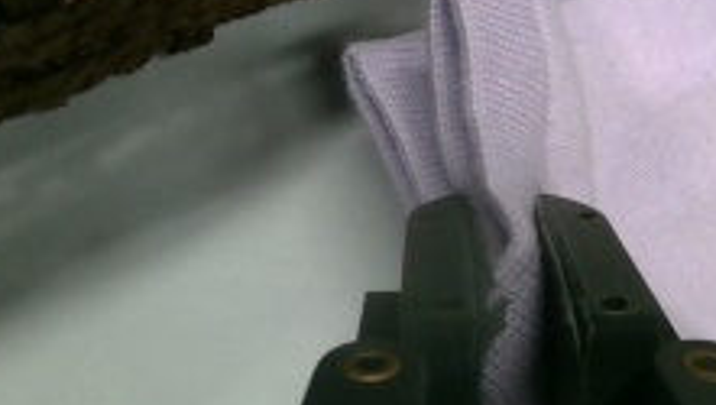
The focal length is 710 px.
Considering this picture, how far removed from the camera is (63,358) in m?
0.119

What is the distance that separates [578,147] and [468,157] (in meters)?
0.020

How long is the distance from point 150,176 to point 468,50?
64 millimetres

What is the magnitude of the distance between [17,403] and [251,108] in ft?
0.212

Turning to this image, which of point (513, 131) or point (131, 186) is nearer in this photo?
point (513, 131)

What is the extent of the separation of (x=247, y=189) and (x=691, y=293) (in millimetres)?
88

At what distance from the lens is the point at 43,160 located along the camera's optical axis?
0.130 m

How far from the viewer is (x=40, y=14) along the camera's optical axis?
0.109 metres

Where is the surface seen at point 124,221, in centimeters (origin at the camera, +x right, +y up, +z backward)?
(-4.1, -0.3, -12.9)

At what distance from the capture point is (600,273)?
3.14 inches

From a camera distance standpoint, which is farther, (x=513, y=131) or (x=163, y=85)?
(x=163, y=85)

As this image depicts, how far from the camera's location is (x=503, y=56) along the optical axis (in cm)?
10.7

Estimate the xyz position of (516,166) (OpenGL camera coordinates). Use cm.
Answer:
(2.4, 0.5, -10.2)

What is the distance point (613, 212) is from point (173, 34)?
8.6 centimetres

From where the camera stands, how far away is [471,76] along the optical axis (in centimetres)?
10.3

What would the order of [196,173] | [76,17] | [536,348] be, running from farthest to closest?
[196,173]
[76,17]
[536,348]

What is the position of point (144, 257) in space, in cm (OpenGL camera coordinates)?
(-3.7, -1.0, -12.8)

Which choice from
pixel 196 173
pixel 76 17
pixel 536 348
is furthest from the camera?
pixel 196 173

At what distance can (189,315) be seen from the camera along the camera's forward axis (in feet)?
0.412

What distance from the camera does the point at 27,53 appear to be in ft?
0.366

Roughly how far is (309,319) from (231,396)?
19mm

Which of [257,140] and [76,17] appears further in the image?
[257,140]

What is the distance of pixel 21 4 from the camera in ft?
0.353
